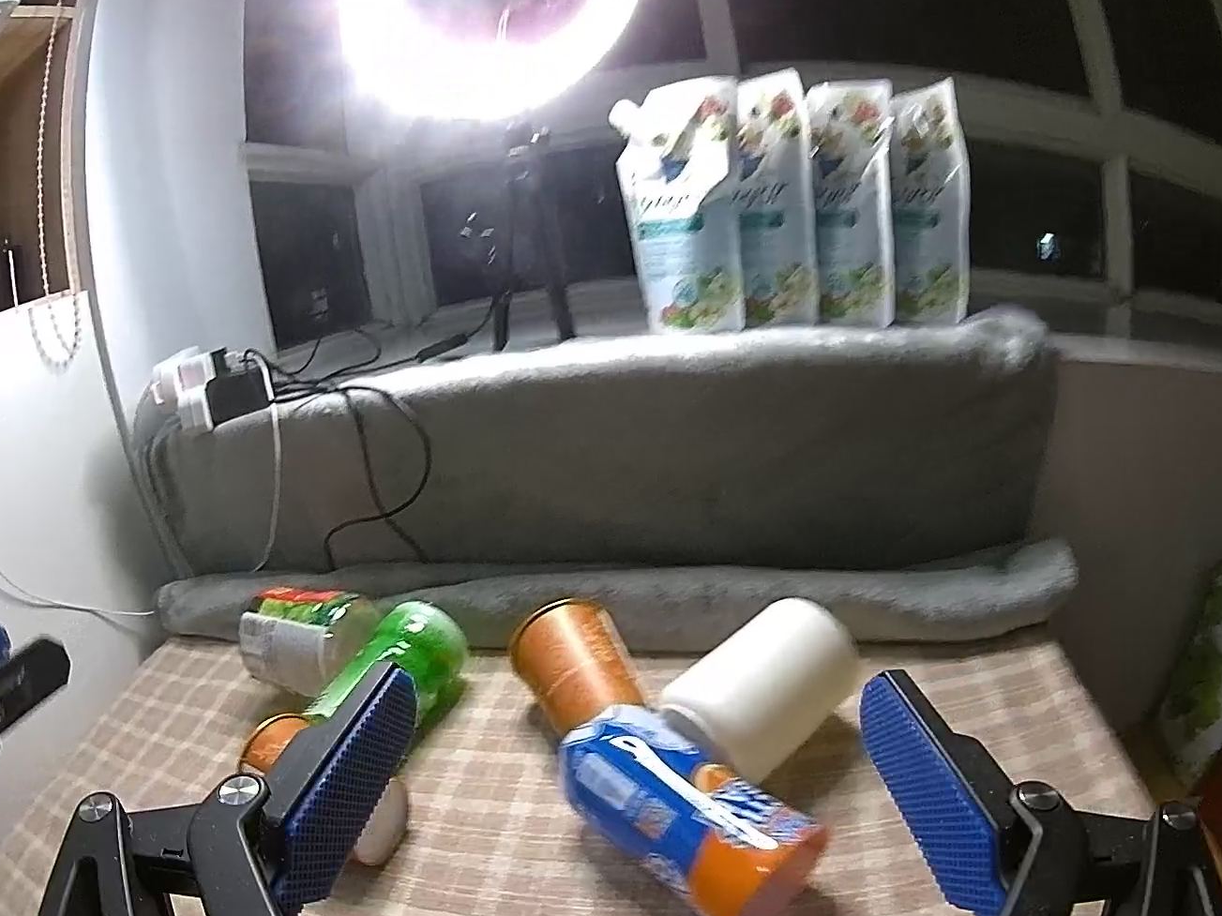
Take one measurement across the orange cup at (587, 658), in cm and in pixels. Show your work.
Real size ~ 6.0 cm
Edges: (526, 683), (624, 644)
Size in the image = sqrt((624 - 526)**2 + (683 - 644)**2) = 105 px
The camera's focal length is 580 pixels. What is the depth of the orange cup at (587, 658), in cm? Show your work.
Depth = focal length * real size / size in the image = 580 * 6.0 / 105 = 33.1 cm
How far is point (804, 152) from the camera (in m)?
0.38
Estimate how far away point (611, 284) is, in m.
1.08
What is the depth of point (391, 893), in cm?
23.1
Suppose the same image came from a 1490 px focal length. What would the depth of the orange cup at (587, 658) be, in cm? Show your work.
Depth = focal length * real size / size in the image = 1490 * 6.0 / 105 = 85.1 cm
